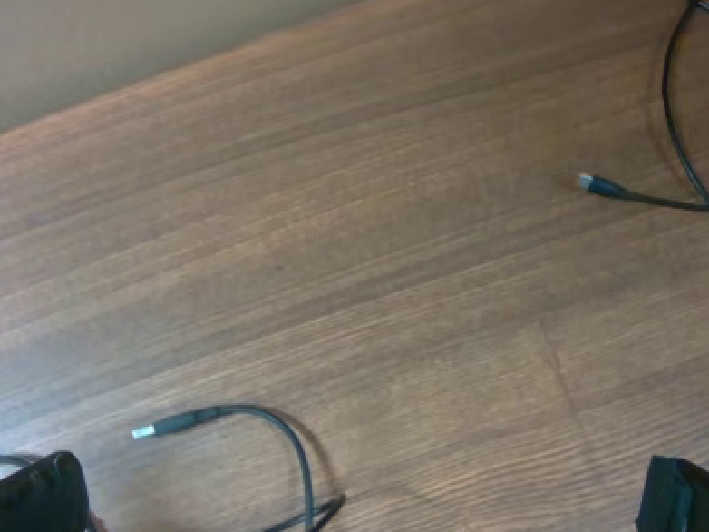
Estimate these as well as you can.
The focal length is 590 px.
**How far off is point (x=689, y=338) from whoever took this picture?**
322 millimeters

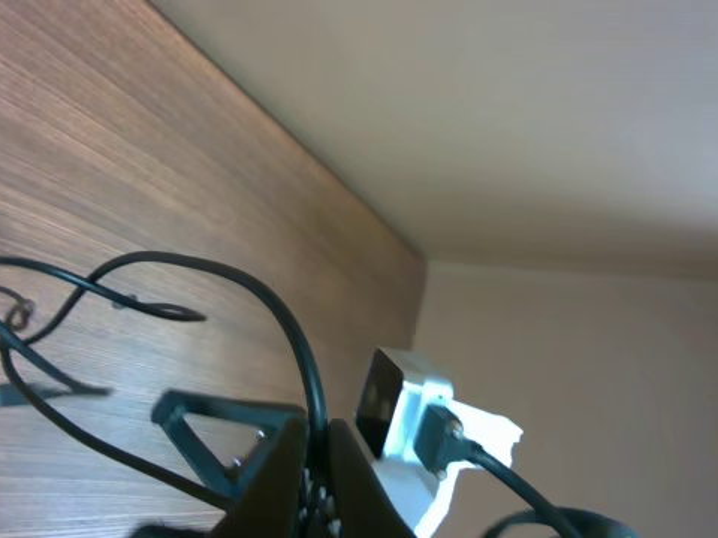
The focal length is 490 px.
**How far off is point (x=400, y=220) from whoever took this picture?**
918 millimeters

